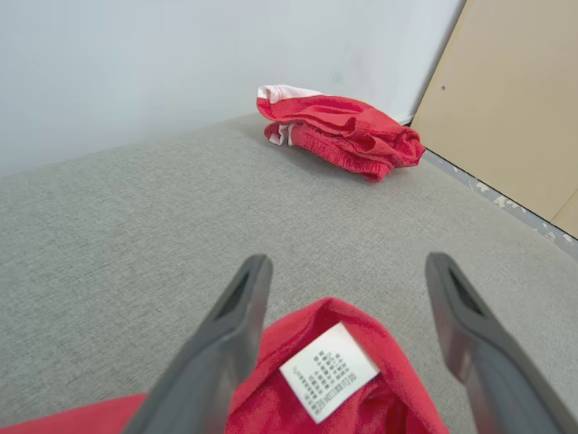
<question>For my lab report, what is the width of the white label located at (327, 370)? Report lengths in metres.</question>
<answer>0.029 m</answer>
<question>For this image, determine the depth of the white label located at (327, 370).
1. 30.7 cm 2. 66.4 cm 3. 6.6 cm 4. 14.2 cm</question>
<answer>4. 14.2 cm</answer>
